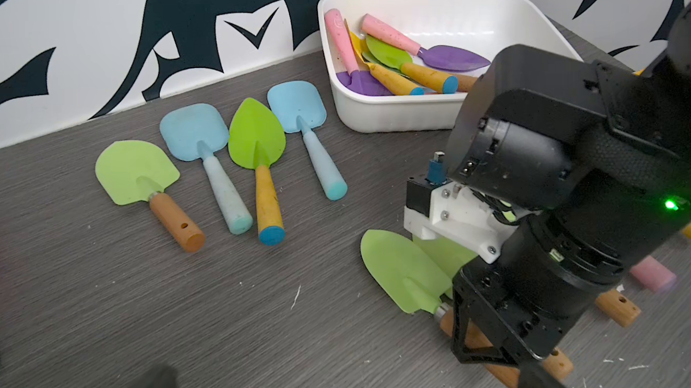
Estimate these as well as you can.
**Which way should I push the white bracket at (452,211) to get it closer to the green light at (669,204): right or left, from the camera's view?**
right

**Would a stick that only spans the distance from the camera to the white bracket at (452,211) be long enough to touch the green light at (669,204) from the camera?**
yes

**Pulled directly away from the camera, would the green light at (669,204) lead the way ahead of the white bracket at (452,211)?**
no

**Which way do you tap the white bracket at (452,211), left or right in this view, to open the gap between it and the green light at (669,204)?**
left

